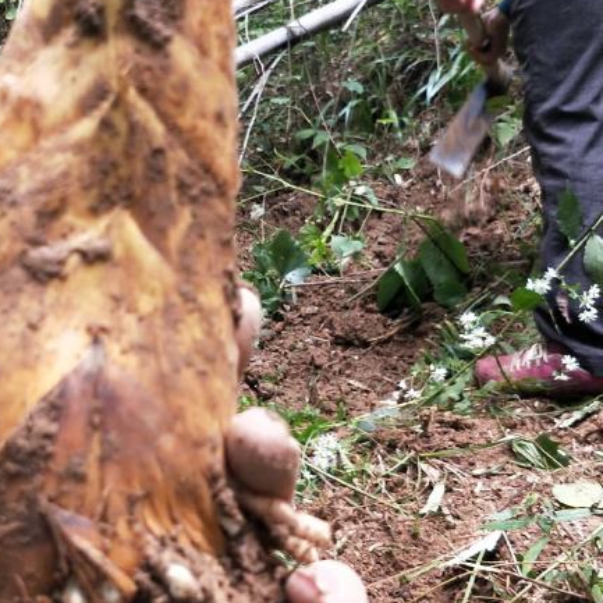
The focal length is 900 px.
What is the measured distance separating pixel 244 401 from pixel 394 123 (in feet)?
5.29

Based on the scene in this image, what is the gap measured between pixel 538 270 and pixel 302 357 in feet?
2.56

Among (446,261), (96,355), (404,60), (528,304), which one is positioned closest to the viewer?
(96,355)

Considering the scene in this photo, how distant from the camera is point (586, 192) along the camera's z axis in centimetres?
268

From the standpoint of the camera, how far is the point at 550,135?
107 inches

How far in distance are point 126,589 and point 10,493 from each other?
0.50 ft

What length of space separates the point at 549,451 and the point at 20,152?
5.37ft

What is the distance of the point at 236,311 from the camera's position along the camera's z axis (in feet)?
3.60

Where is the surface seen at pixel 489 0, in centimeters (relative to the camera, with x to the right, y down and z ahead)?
(77, -124, 372)

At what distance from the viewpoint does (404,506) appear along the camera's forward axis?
88.7 inches

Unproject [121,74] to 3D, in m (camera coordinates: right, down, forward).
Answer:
(-0.20, -0.26, 0.99)

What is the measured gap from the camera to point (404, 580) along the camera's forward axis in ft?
6.57

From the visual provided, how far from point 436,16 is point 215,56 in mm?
2991

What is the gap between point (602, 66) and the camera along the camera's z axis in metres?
2.70

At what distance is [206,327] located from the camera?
3.34 ft

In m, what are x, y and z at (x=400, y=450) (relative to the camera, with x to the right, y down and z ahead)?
(0.25, 0.39, 2.44)

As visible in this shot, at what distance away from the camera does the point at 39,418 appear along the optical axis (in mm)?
909

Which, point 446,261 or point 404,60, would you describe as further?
point 404,60

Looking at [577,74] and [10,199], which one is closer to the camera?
[10,199]

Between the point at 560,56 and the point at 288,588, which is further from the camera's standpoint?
the point at 560,56

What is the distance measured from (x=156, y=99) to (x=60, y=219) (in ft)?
0.57

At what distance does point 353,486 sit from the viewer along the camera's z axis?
2253 mm

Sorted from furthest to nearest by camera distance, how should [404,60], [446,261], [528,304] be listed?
[404,60] > [446,261] > [528,304]
